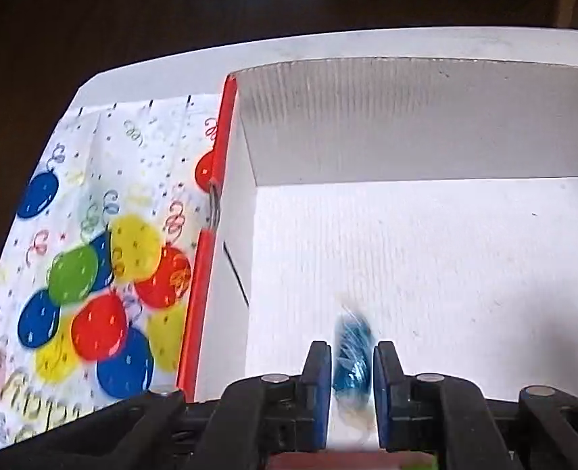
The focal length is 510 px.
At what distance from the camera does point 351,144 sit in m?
0.342

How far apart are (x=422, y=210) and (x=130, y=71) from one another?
0.332 metres

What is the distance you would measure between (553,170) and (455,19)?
61.72 inches

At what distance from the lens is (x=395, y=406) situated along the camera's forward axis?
0.099 metres

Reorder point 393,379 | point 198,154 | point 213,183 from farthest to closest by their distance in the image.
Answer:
point 198,154 → point 213,183 → point 393,379

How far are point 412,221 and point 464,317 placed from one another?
0.080 m

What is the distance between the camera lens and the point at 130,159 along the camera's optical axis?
0.408m

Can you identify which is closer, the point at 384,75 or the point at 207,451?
the point at 207,451

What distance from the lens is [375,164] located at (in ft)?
1.169

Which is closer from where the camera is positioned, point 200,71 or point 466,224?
point 466,224

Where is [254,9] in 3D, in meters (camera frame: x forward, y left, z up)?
(1.850, 0.153, 0.882)

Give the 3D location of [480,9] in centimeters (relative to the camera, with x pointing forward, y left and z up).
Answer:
(169.8, -71.3, 87.0)

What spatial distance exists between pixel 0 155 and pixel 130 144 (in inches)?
57.70

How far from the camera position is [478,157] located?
344mm

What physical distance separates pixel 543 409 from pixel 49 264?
0.368m

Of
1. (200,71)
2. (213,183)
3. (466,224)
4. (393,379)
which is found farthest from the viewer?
(200,71)

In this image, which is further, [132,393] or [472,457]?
[132,393]

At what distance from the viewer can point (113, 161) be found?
1.311ft

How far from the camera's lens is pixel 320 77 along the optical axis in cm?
30.1

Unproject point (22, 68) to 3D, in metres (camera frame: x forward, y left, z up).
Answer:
(1.860, 1.151, 0.693)

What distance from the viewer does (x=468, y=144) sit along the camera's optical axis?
33.4 centimetres

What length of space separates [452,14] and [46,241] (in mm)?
1743

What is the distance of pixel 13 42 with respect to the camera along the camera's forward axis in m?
2.010
